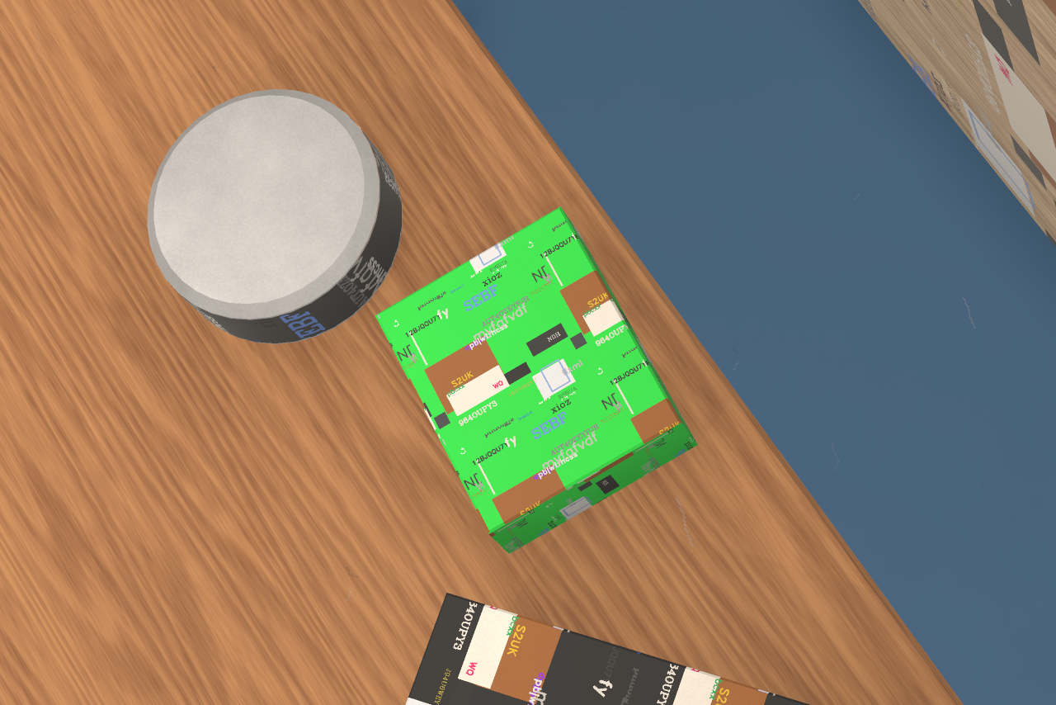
* **measured depth of the box at column 535, row 381:** 1045 millimetres
* **measured depth of the can at column 275, row 216:** 1081 millimetres
* **measured depth of point column 355, row 267:** 1075 millimetres
